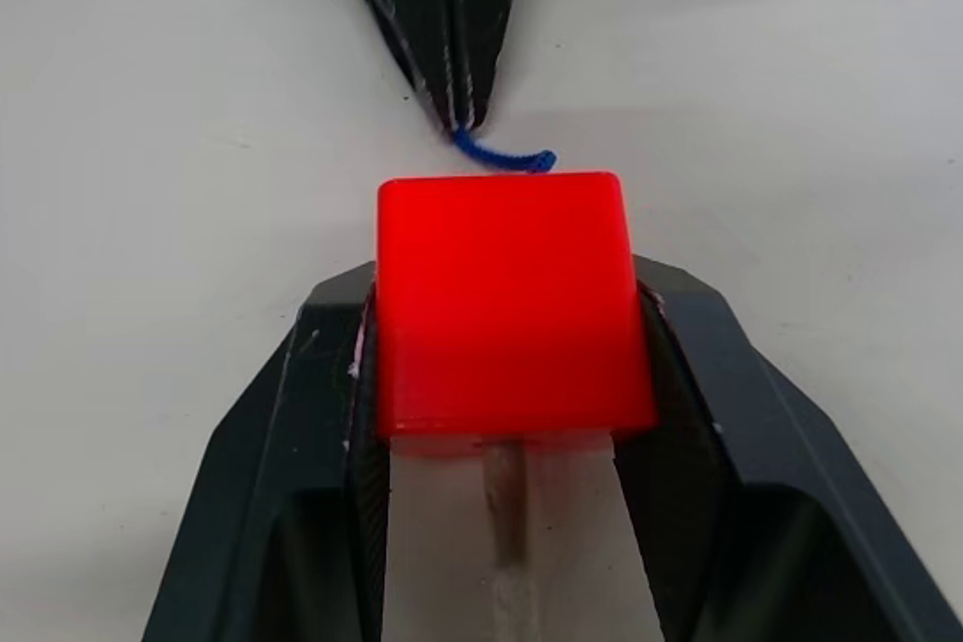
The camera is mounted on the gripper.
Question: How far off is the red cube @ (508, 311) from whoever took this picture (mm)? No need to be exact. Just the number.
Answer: 75

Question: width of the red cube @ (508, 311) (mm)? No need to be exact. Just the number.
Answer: 28

